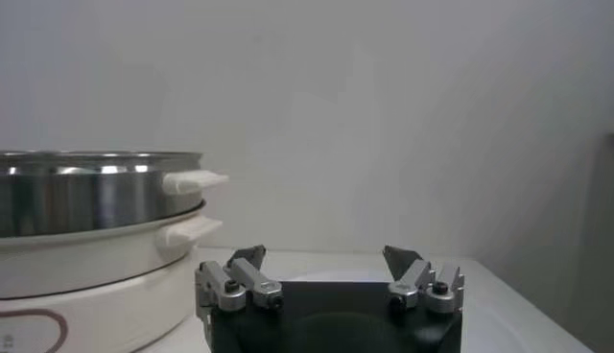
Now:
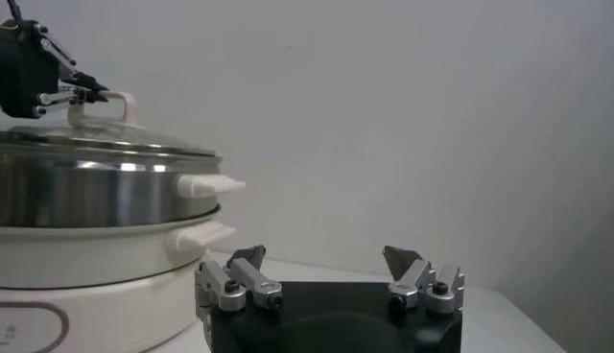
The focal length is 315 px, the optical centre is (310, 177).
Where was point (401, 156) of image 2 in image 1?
[376, 138]
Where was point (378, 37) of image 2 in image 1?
[345, 22]
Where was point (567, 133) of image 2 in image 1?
[526, 105]
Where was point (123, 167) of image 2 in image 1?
[104, 170]
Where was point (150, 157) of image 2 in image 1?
[131, 158]
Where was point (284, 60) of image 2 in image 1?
[254, 51]
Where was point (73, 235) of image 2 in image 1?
[61, 241]
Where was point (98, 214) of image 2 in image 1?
[83, 218]
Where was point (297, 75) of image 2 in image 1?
[269, 64]
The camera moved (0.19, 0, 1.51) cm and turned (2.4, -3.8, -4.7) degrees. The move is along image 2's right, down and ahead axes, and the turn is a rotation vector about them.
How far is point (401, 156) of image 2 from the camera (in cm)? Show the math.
Same point in image 1: (376, 138)
Lens distortion: small
Corrected for the turn = (376, 138) rotated by (-2.4, 3.8, 4.7) degrees = (400, 157)
Shift in x = 400 - 401 = -1 px, too small to triangulate
Depth ≈ 64.3 cm
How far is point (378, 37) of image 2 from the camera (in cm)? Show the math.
Same point in image 1: (345, 22)
Lens distortion: small
Corrected for the turn = (345, 22) rotated by (-2.4, 3.8, 4.7) degrees = (377, 41)
Shift in y = 41 - 37 = 4 px, too small to triangulate
Depth ≈ 64.2 cm
